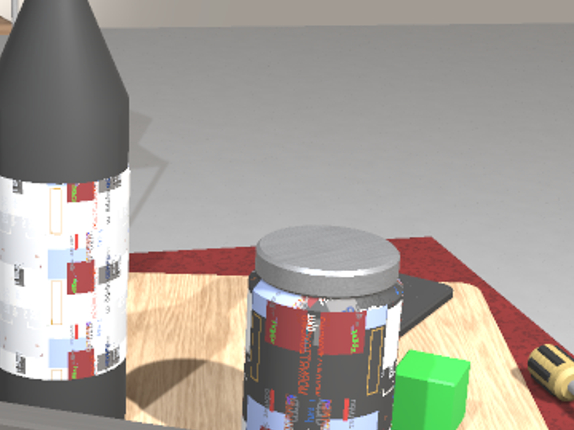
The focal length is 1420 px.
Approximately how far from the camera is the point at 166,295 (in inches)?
39.02

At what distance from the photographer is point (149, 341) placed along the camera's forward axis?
91.2 centimetres

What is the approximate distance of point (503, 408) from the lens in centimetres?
84.6

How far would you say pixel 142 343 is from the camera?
2.984ft

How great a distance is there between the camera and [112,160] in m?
0.736

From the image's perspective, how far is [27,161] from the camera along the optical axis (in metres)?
0.720

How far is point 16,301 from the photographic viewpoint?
0.746 meters

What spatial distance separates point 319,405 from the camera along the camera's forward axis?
723 mm

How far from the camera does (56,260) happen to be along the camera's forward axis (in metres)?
0.735
